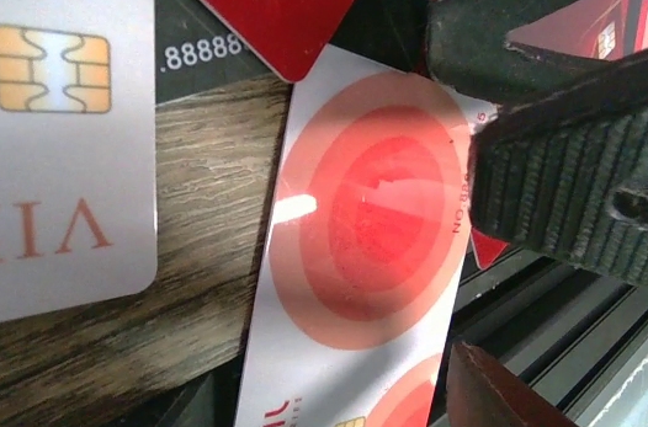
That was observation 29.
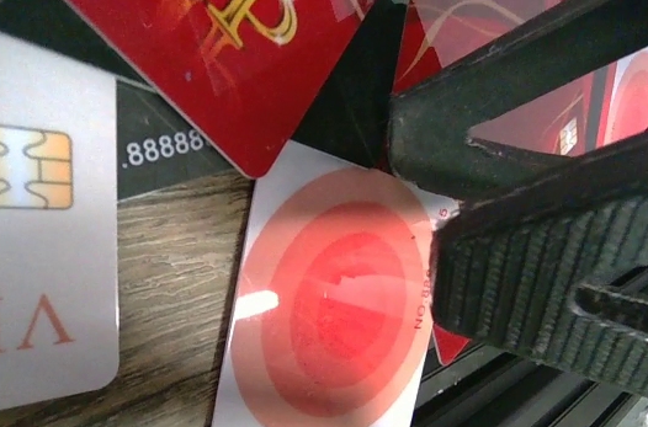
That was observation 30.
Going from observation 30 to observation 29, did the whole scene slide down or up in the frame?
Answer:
Up.
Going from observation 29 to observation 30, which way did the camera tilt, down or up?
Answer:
Up.
